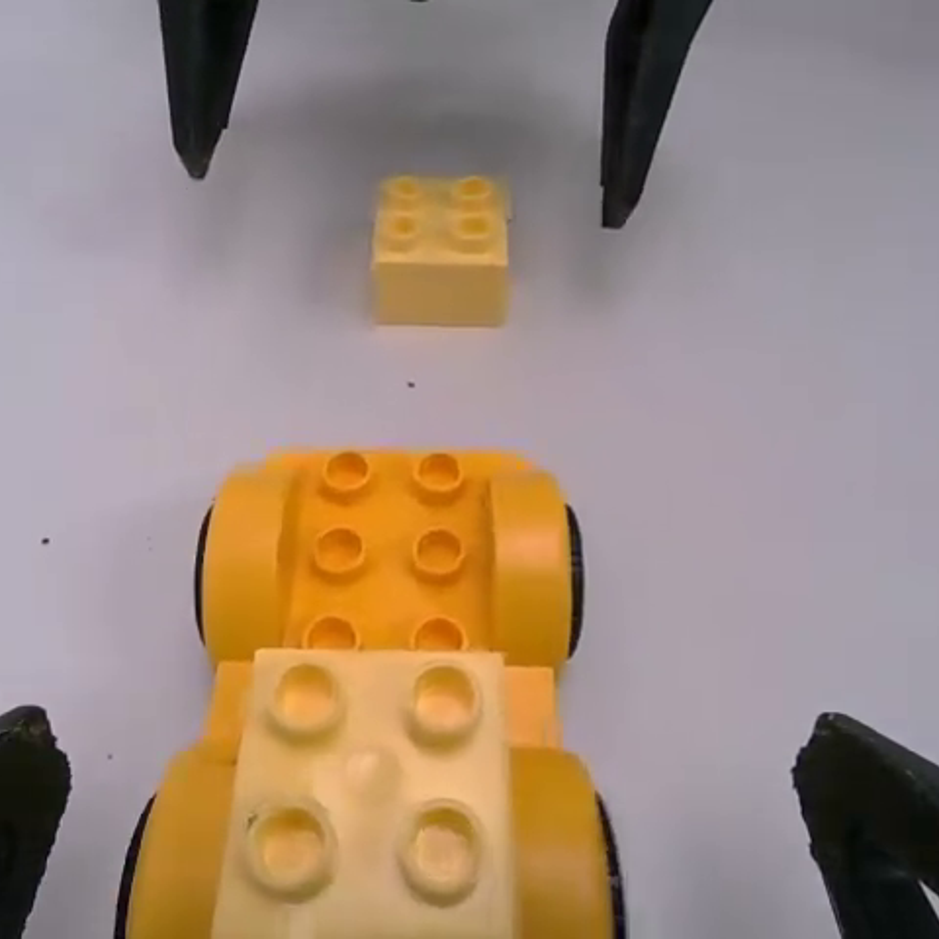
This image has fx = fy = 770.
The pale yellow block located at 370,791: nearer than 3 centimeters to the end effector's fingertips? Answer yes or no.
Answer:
Yes
